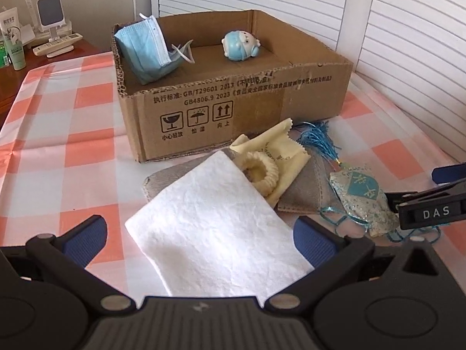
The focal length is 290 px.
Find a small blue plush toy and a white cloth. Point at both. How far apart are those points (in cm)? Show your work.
Small blue plush toy: pixel (238, 44), depth: about 39.0 cm
White cloth: pixel (214, 222), depth: about 20.1 cm
Gap across the image: about 20.7 cm
Depth gap = 39.0 - 20.1 = 18.9 cm
Distance = sqrt(gap across the image^2 + depth gap^2) = sqrt(20.7^2 + 18.9^2) = 28.0 cm
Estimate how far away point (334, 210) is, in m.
0.229
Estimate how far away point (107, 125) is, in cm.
32.5
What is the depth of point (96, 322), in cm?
5.1
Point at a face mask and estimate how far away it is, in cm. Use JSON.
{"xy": [146, 53], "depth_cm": 33.7}
